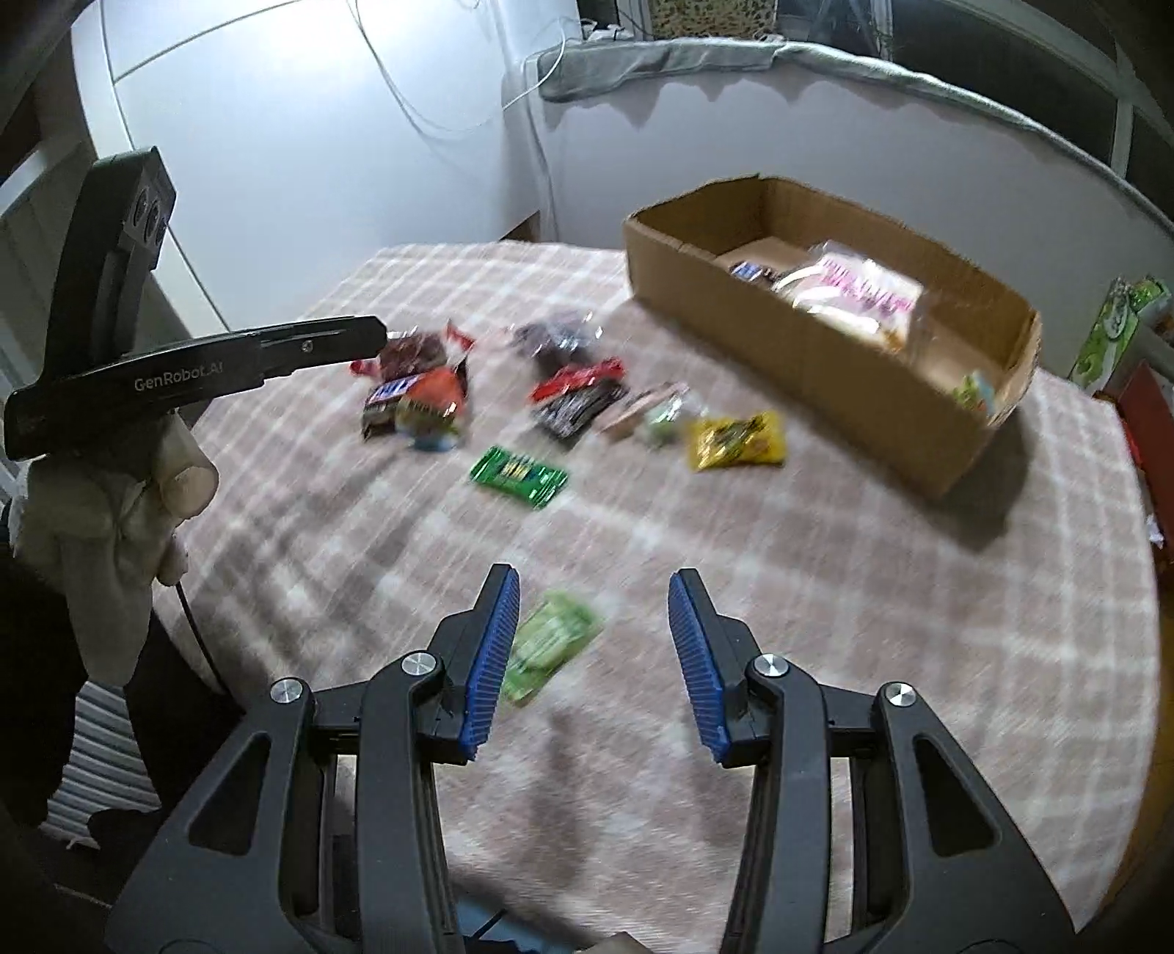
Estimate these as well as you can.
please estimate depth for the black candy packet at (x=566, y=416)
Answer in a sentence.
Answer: I'd estimate 23.9 cm.
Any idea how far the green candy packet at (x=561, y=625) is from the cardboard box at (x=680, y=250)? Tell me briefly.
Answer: Close to 20.2 cm.
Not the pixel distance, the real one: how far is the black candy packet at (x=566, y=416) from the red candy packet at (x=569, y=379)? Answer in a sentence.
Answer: I get 2.4 cm.
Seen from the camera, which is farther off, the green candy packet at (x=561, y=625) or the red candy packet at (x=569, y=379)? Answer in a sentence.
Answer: The more distant is the red candy packet.
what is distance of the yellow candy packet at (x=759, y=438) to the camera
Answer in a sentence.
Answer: I'd estimate 20.9 cm.
